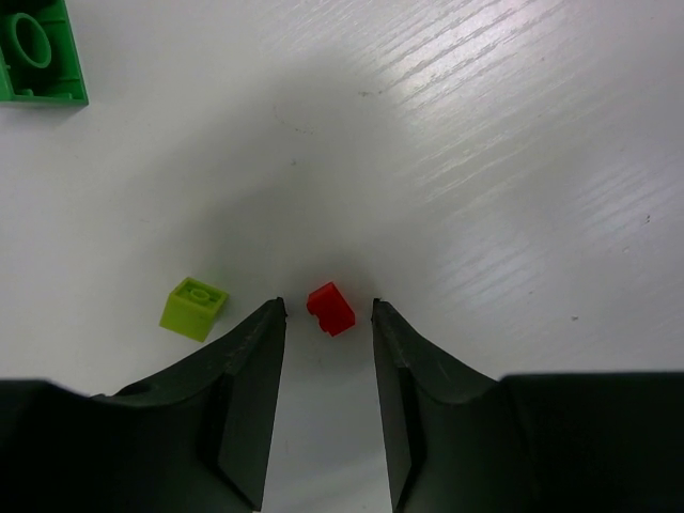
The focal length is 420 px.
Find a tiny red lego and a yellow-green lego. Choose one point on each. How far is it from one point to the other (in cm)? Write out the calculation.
Tiny red lego: at (330, 309), depth ≈ 14.6 cm
Yellow-green lego: at (193, 309), depth ≈ 13.7 cm
Gap in the image plane ≈ 4.5 cm
Depth gap = 14.6 − 13.7 = 0.9 cm
Total distance = √(gap in the image plane² + depth gap²) = √(4.5² + 0.9²) = 4.6 cm
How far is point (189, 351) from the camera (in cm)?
15.8
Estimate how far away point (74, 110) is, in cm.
13.2
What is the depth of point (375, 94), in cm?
12.9
